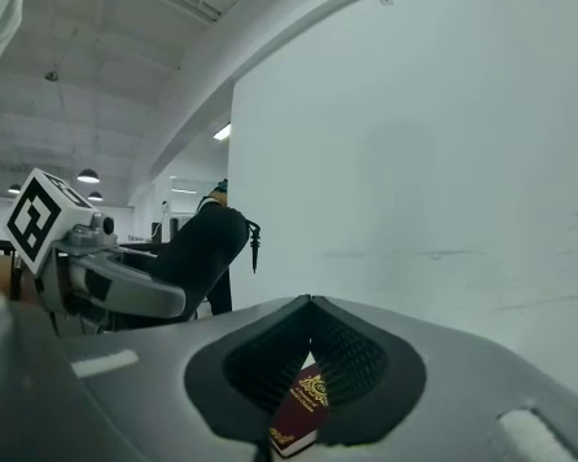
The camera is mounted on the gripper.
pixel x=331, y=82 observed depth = 57.8 centimeters.
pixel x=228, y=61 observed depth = 101.9 centimeters.
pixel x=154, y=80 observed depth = 231.7 centimeters.
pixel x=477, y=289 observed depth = 33.8 centimeters.
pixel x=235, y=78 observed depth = 100.5 centimeters.
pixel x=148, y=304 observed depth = 13.2 centimeters.
